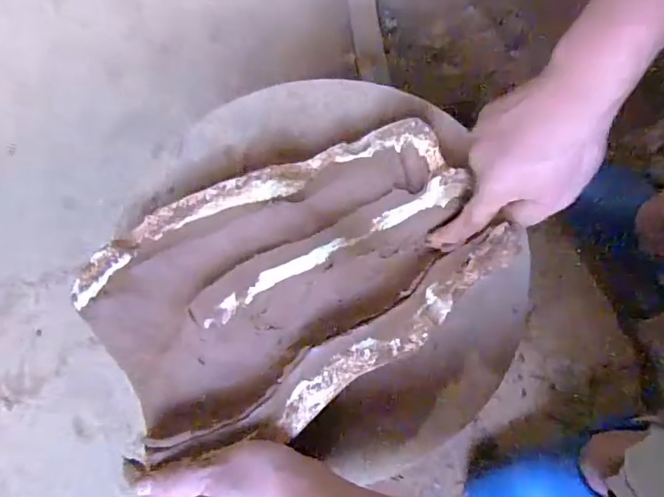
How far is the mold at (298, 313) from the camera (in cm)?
43.0
